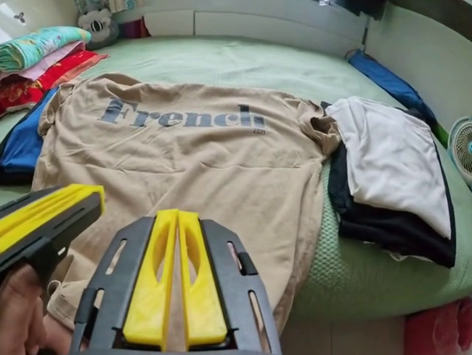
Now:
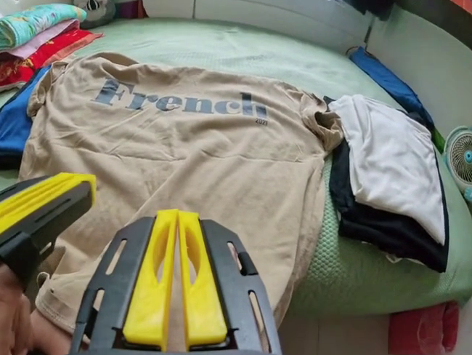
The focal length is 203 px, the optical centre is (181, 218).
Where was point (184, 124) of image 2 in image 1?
[185, 138]
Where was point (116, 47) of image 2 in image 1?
[120, 67]
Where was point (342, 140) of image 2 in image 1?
[339, 142]
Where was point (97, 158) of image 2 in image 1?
[104, 173]
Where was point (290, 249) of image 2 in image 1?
[288, 252]
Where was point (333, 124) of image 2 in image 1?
[330, 127]
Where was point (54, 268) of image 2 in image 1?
[63, 276]
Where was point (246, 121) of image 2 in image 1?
[244, 131]
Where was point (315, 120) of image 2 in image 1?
[311, 125]
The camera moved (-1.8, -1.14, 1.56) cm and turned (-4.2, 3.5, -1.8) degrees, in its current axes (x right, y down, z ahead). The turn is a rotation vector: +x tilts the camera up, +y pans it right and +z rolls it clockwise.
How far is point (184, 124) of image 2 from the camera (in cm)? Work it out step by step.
Match in image 1: (185, 138)
Lens distortion: too large to triangulate
Estimated depth ~ 39.7 cm
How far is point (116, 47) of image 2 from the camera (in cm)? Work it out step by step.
Match in image 1: (120, 67)
Lens distortion: too large to triangulate
Estimated depth ~ 74.0 cm
